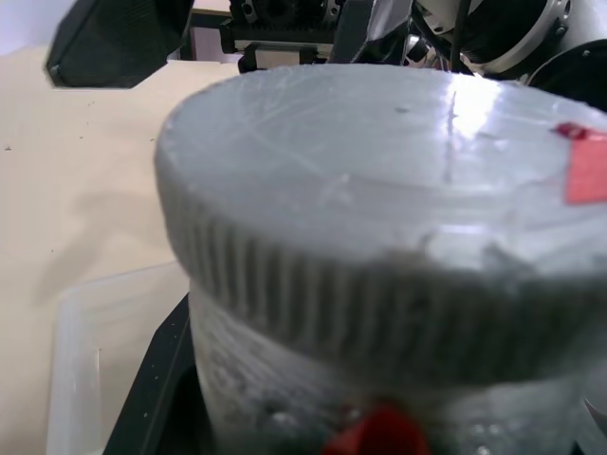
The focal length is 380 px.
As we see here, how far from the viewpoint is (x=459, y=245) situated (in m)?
0.056

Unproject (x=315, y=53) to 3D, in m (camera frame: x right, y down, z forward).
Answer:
(0.005, -0.074, 0.156)

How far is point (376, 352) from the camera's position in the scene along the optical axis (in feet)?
0.198

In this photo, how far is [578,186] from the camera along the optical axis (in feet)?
0.213

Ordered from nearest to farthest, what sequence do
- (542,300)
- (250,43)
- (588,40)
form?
(542,300) → (250,43) → (588,40)

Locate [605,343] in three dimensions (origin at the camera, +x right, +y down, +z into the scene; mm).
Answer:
(51, 20, 63)

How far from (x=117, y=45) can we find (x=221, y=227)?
0.213ft

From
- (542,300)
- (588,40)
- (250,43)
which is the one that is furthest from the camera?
(588,40)

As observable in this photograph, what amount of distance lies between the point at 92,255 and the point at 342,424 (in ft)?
0.914

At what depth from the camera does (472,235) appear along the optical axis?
2.29 inches

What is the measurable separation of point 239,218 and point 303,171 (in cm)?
1.6

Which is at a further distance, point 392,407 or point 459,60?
point 459,60

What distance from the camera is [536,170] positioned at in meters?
0.070

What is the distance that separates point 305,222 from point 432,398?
0.037 metres

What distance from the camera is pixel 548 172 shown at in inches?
2.73

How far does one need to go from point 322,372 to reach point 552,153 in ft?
0.205

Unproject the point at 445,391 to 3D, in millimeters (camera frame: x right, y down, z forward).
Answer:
(24, 28, 63)

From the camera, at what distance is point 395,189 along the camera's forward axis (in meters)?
0.066

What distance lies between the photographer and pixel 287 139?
7.6 cm

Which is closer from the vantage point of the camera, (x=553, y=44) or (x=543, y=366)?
(x=543, y=366)

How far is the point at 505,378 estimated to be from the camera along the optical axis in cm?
6.1
